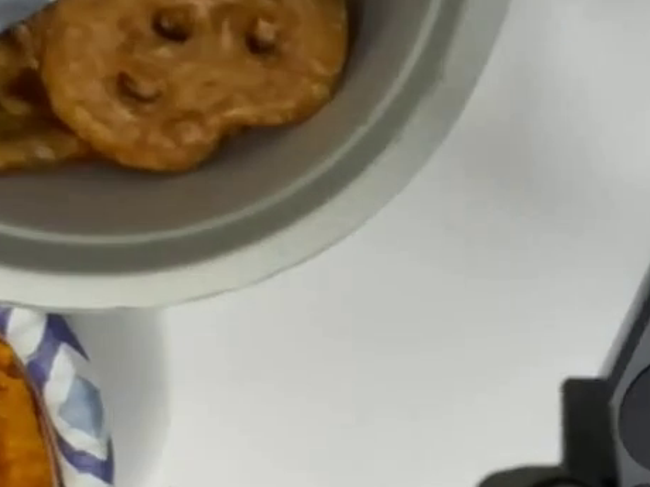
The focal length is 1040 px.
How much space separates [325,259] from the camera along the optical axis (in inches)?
10.40

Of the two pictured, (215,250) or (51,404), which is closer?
(215,250)

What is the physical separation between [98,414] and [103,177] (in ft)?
0.172

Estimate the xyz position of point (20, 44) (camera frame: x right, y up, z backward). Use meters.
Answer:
(-0.060, 0.040, -0.233)

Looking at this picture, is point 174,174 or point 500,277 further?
point 500,277

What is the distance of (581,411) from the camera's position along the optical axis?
0.478ft

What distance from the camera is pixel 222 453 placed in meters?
0.282

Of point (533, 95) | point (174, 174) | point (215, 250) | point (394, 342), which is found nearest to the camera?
point (215, 250)

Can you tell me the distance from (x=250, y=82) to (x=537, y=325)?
101 millimetres

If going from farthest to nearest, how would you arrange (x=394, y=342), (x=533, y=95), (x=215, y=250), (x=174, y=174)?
(x=394, y=342), (x=533, y=95), (x=174, y=174), (x=215, y=250)

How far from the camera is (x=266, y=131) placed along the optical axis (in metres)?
0.231

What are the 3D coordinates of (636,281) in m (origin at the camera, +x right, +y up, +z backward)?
(0.082, -0.010, -0.267)

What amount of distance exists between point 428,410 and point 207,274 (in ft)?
0.313

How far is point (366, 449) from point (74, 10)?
0.434 ft

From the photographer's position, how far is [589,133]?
0.835 ft

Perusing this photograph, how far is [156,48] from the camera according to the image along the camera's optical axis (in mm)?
220

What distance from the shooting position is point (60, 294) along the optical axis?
0.682 feet

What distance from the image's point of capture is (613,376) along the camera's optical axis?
0.900 ft

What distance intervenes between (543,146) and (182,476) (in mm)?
128

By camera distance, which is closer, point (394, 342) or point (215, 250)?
point (215, 250)

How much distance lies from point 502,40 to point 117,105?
0.088m

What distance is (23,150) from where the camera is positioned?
0.225 meters

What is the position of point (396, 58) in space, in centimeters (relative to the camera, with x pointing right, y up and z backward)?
(1.5, 3.7, -21.3)
